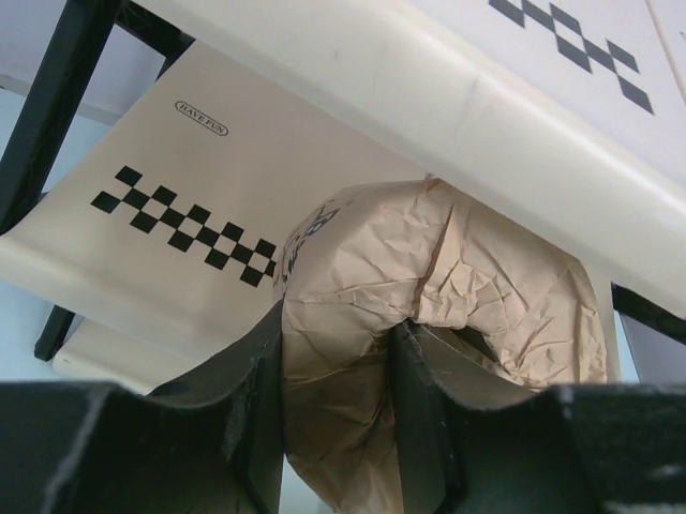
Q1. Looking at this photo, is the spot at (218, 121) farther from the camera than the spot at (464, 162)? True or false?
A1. true

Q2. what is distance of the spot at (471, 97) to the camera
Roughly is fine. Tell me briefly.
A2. Approximately 10 cm.

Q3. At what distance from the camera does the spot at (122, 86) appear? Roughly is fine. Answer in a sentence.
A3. It's roughly 49 cm from the lens.

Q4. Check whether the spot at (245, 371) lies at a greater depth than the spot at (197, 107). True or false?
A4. false

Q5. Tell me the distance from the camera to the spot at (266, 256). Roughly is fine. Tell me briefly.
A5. 28 cm from the camera.

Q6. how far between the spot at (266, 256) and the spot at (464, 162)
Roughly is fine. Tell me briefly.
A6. roughly 20 cm

